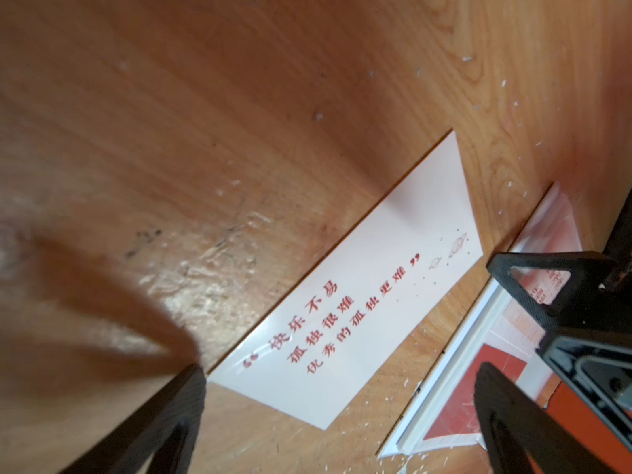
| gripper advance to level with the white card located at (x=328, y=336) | 3.1 cm |
